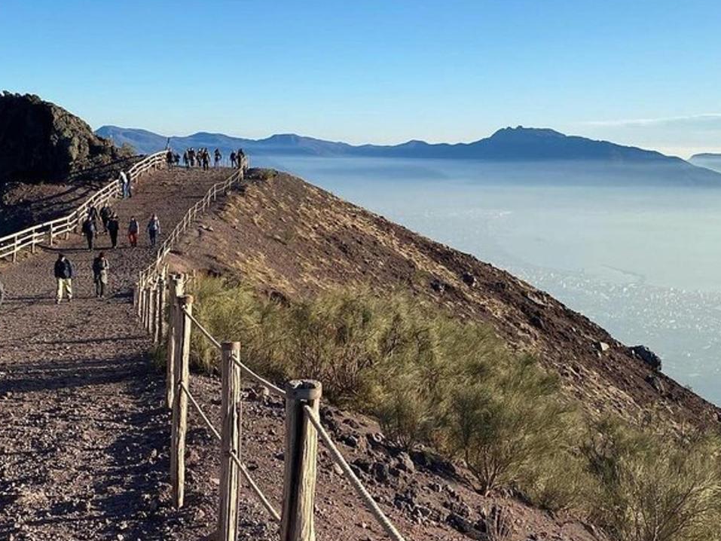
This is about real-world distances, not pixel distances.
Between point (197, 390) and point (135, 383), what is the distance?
1189 mm

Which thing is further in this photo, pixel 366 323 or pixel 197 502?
pixel 366 323

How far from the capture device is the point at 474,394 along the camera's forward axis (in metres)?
10.8

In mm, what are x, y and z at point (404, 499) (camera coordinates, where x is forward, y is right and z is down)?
(7920, 461, 2369)

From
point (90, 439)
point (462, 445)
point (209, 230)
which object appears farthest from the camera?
point (209, 230)

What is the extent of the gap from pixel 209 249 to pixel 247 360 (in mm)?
16142

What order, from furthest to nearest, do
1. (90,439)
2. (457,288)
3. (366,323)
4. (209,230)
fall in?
1. (457,288)
2. (209,230)
3. (366,323)
4. (90,439)

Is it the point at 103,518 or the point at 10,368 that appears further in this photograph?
the point at 10,368

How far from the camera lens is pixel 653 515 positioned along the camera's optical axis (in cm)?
752

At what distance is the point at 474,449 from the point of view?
10305 millimetres

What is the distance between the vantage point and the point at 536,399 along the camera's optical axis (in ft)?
39.0

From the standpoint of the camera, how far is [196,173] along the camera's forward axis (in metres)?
47.4

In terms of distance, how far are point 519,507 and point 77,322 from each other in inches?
394

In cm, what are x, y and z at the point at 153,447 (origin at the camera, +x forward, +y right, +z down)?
(774, -208, 179)

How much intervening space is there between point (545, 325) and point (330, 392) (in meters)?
26.0

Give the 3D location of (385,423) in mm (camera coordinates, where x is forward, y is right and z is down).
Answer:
(10371, 338, 2069)

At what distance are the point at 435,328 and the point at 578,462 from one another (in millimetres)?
5177

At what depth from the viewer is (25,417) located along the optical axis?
882 centimetres

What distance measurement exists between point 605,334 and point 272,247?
18356 millimetres

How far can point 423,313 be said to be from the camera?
18.8 m

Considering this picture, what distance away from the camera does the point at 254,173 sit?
4663 cm

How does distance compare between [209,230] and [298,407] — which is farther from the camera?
[209,230]

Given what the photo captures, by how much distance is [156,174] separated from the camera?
46.4 metres
